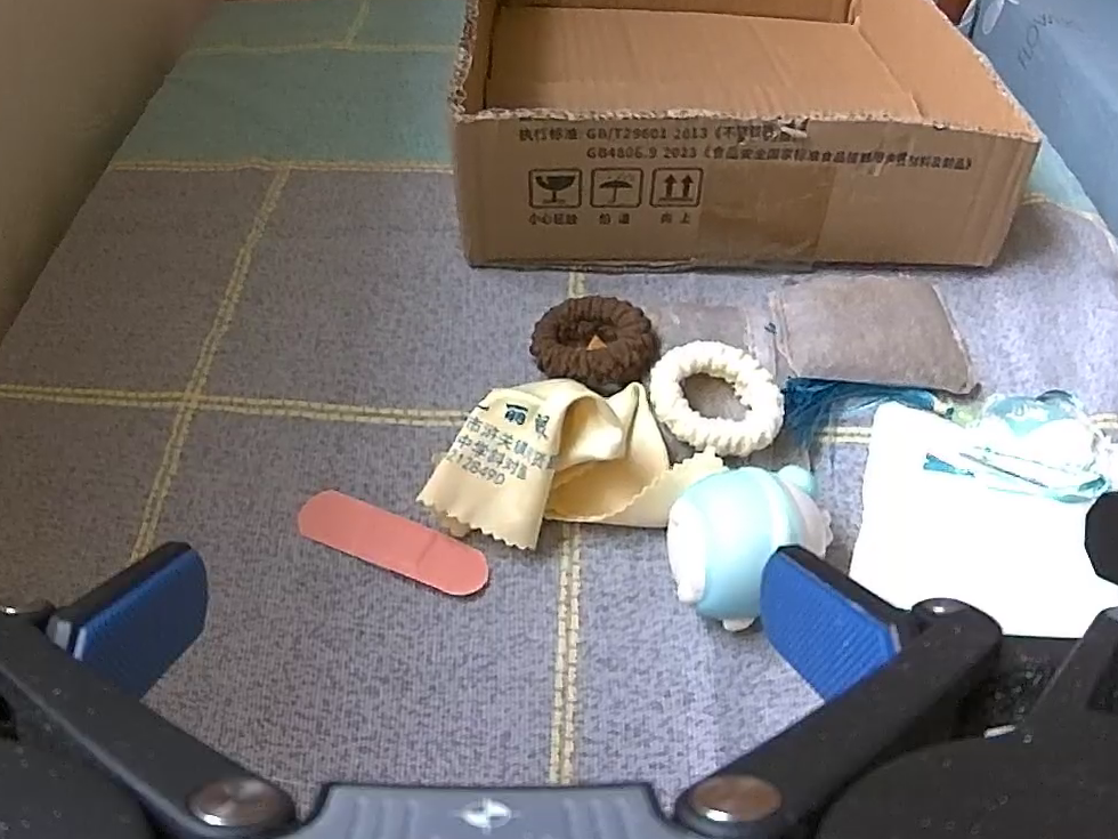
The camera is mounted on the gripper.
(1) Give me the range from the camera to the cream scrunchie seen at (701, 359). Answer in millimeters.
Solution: 292
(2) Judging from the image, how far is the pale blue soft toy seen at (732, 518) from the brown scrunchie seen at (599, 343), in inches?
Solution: 4.2
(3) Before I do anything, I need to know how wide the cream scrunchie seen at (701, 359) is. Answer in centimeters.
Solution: 4.9
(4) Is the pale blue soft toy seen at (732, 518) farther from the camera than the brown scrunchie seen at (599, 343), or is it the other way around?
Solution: brown scrunchie
